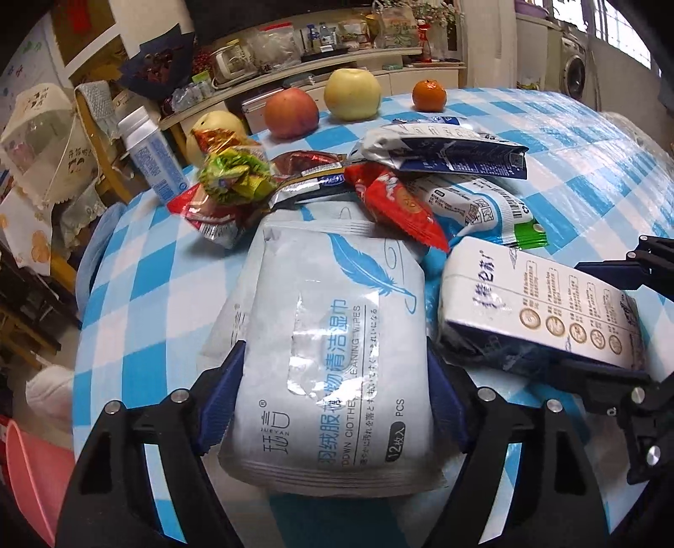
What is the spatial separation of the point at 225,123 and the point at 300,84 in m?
1.097

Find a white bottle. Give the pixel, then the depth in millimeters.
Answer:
(152, 156), 231 millimeters

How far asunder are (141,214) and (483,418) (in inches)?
16.44

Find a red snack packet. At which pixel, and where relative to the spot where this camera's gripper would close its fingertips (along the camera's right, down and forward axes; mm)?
[396,202], offset (33, -72, -3)

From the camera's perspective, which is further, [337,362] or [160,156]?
[160,156]

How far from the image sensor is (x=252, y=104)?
3.188 feet

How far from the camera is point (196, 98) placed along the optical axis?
0.862m

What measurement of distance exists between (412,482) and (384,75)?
154.1cm

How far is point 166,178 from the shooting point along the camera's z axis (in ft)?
0.859

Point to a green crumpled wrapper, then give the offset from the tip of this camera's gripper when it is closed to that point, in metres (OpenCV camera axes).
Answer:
(236, 173), offset (-0.059, -0.098, 0.012)

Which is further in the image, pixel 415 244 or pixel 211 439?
pixel 415 244

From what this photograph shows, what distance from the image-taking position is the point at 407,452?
79mm

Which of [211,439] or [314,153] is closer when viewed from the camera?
[211,439]

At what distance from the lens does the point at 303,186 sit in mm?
170

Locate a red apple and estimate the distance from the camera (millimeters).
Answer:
(292, 113), 269 millimeters

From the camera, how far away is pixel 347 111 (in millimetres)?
289

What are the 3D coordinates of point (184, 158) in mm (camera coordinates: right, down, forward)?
(-791, -621, 1107)

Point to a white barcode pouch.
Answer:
(476, 207)

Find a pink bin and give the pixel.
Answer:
(34, 476)

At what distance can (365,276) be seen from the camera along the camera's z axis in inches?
4.55

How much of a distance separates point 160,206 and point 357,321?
0.326 m

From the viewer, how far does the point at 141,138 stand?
0.684 ft

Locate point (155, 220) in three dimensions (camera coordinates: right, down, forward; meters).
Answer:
(-0.224, -0.069, 0.265)
